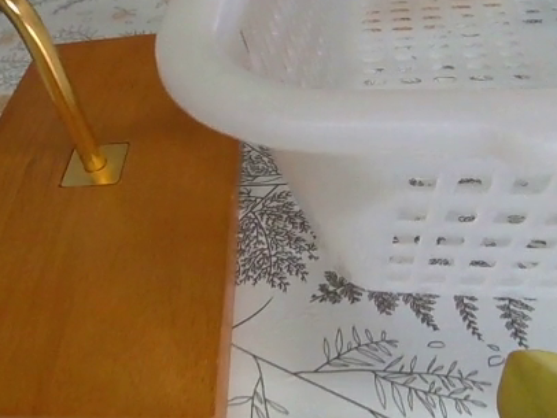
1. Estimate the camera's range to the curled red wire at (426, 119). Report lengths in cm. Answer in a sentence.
I can't spot any curled red wire.
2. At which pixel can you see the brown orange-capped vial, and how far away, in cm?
I don't see the brown orange-capped vial anywhere in the frame.
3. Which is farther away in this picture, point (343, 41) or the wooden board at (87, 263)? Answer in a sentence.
Point (343, 41) sits farther back.
